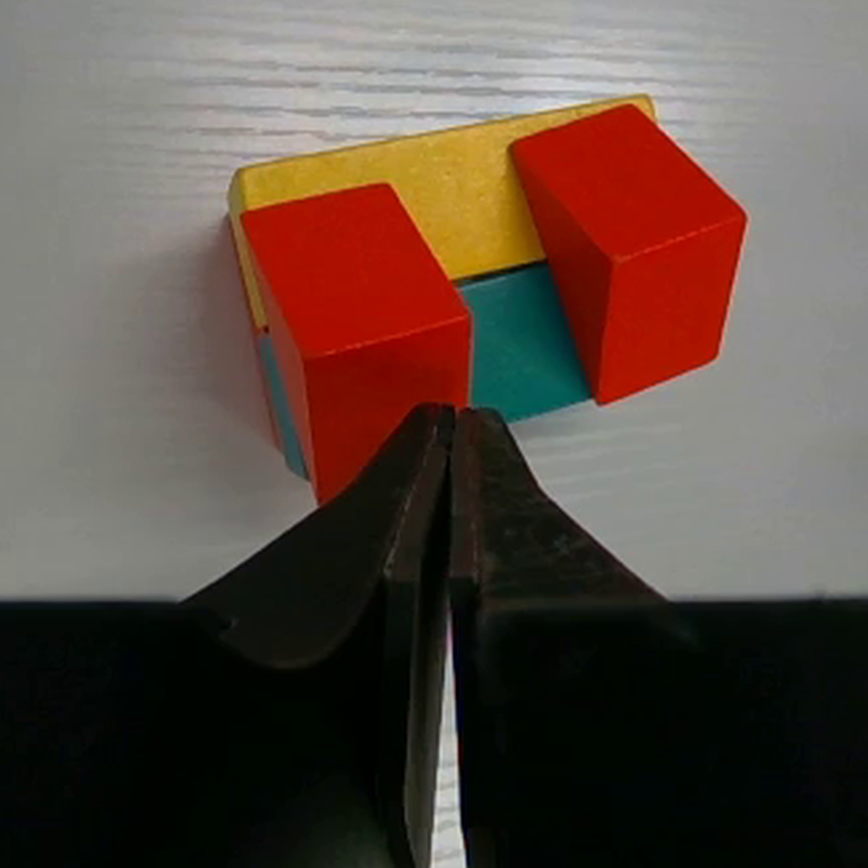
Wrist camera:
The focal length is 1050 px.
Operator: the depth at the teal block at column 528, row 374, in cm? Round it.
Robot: Roughly 18 cm.
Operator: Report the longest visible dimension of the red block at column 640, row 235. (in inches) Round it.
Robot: Somewhere around 2 in.
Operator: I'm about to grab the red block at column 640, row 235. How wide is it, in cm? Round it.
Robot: Maybe 3 cm.
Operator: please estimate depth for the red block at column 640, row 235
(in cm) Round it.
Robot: Roughly 16 cm.
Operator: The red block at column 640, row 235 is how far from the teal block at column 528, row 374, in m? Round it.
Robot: I get 0.03 m.
